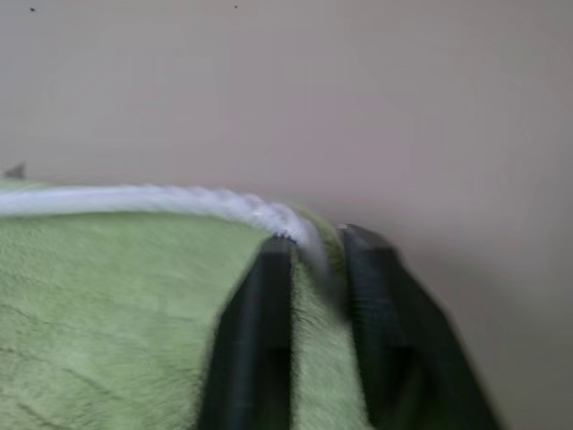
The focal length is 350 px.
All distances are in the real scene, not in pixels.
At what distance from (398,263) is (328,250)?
0.018 meters

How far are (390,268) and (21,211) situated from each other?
0.148 metres

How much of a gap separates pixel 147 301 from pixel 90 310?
2.3 centimetres

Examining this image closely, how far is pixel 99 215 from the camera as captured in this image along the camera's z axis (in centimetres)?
13.2

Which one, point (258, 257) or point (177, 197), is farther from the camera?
point (177, 197)

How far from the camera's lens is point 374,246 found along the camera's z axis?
8.1 centimetres

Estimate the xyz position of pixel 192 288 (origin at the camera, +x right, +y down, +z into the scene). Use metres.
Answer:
(-0.028, 0.023, 0.111)

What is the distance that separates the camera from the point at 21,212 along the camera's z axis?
14.4 centimetres

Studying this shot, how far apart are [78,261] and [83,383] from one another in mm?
43

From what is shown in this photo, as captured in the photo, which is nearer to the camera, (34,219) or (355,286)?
(355,286)

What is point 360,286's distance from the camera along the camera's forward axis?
0.245 feet

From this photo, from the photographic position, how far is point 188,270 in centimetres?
11.3

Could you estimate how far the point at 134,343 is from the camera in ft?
0.370

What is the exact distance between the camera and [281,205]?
0.106 meters

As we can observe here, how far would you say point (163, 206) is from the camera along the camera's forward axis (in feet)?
0.396

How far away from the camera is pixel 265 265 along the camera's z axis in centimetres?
7.7

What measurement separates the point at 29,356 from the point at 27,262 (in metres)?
0.037

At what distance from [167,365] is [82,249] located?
0.189 ft

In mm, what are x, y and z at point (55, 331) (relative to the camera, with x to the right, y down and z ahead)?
(-80, 41, 123)

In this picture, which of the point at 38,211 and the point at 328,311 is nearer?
the point at 328,311

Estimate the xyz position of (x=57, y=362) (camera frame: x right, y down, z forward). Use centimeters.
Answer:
(-7.6, 5.0, 11.8)
